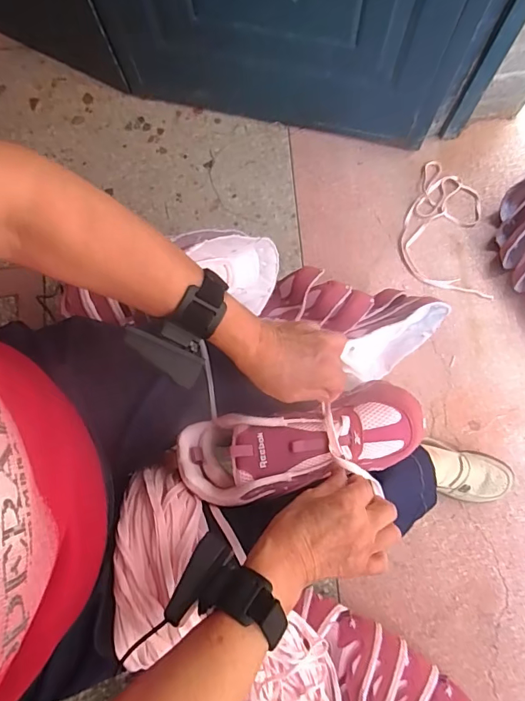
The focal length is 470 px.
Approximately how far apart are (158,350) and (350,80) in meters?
0.747

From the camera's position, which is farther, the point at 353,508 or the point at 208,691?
the point at 353,508

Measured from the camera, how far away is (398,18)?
0.736 m

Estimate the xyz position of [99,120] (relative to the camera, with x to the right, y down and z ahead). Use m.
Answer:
(-0.367, -0.519, 1.054)

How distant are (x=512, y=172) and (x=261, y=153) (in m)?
0.562

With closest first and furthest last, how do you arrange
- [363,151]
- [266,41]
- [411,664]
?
[411,664]
[266,41]
[363,151]

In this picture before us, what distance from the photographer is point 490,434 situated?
3.006 feet

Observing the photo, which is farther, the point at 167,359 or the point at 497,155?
the point at 497,155

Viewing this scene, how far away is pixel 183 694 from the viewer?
293 millimetres

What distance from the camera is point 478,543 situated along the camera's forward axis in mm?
878

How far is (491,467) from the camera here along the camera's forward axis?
83.6cm

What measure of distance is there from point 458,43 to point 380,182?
0.286 metres

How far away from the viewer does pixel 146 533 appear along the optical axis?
440mm

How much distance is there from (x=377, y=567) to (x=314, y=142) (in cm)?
89.1

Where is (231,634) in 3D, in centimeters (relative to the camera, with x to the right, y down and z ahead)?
(-2.2, 19.7, 32.4)

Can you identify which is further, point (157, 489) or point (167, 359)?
point (157, 489)

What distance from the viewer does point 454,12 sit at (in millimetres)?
732

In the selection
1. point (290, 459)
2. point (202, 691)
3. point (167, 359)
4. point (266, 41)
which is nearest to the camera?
point (202, 691)

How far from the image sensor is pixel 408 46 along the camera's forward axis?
784 mm

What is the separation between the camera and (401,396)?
0.489 meters

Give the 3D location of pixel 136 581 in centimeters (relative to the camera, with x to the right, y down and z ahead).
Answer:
(-11.4, 20.9, 42.2)

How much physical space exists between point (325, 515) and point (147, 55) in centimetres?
94.2

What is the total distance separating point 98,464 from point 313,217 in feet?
2.333
